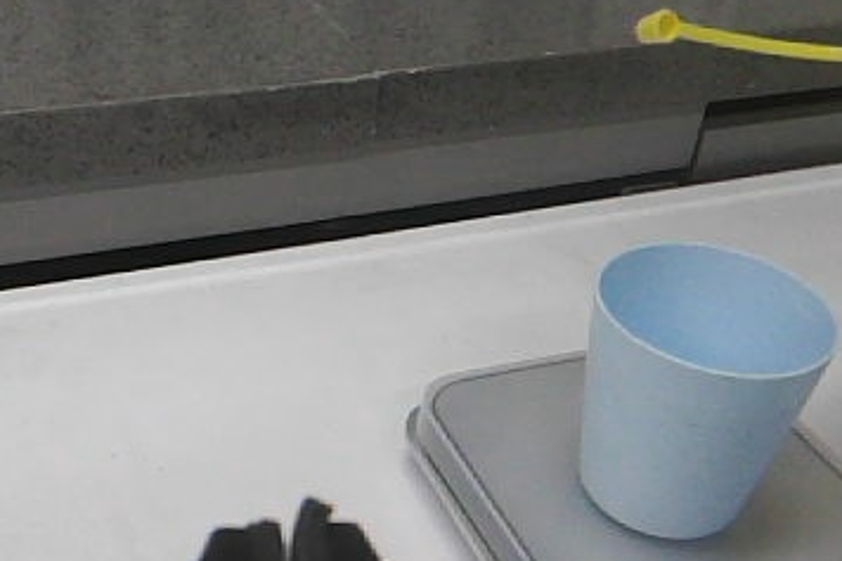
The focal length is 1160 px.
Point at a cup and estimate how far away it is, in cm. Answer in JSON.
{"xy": [703, 387], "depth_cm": 35.4}
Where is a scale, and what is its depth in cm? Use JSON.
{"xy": [812, 552], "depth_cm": 40.7}
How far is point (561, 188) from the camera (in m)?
0.676
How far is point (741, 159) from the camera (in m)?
0.711
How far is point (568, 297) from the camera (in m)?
0.594
